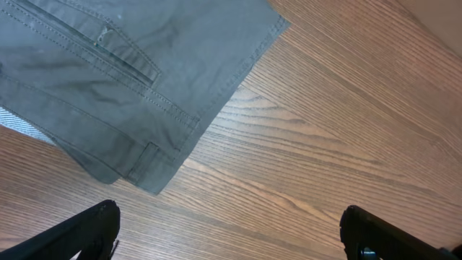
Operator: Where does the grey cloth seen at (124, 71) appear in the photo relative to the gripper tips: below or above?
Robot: above
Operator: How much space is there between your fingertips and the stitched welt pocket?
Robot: 221 millimetres
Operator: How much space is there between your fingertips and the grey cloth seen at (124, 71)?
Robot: 193 millimetres
